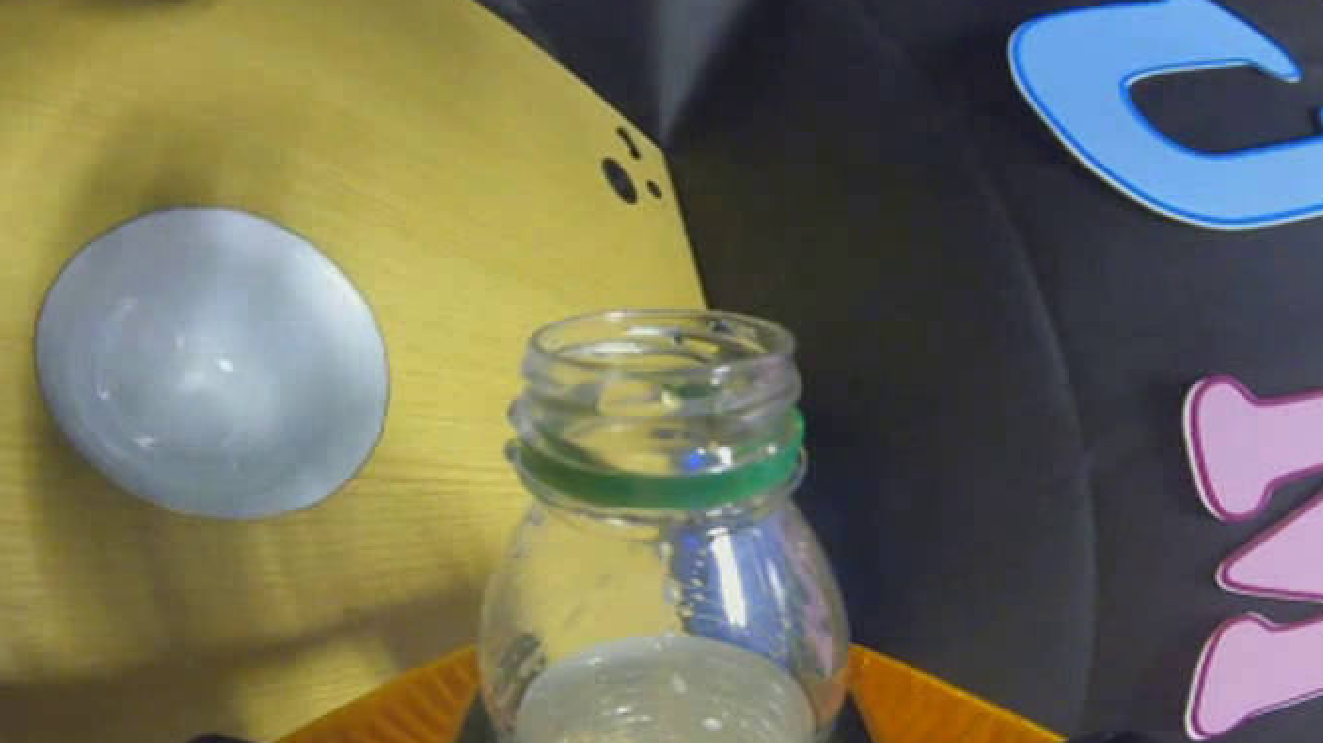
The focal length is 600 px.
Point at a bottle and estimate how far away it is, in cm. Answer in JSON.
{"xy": [663, 649], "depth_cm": 8.7}
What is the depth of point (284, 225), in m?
0.163
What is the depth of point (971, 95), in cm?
33.5
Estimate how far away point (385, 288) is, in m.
0.210
